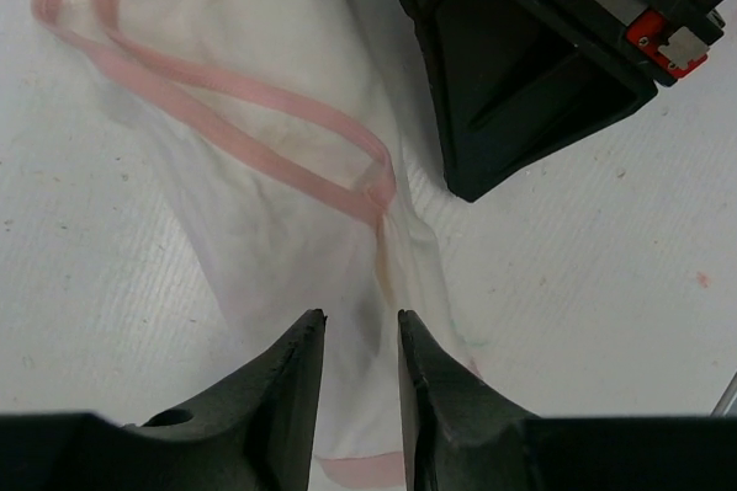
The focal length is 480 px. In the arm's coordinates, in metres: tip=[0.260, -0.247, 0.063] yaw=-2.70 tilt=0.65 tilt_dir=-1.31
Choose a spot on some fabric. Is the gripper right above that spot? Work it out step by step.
Fabric: at (228, 52)
Going straight down, the gripper lands at: (352, 273)
Error right in the picture ≈ -0.043 m
Error up in the picture ≈ 0.083 m
Picture right, in the arm's axes = (cos(yaw), sin(yaw)) = (cos(-2.70), sin(-2.70)) = (-0.904, -0.427)
Picture up, in the arm's axes = (-sin(yaw), cos(yaw)) = (0.427, -0.904)
Move = error right * picture right + error up * picture up = -0.043 * (-0.904, -0.427) + 0.083 * (0.427, -0.904) = (0.074, -0.057) m
Goal = tip + move = (0.260, -0.247) + (0.074, -0.057) = (0.334, -0.304) m
Length of the move = sqrt(0.074^2 + (-0.057)^2) = 0.093 m
Lined up (within 0.02 m)? 0.093 >= 0.02, so no
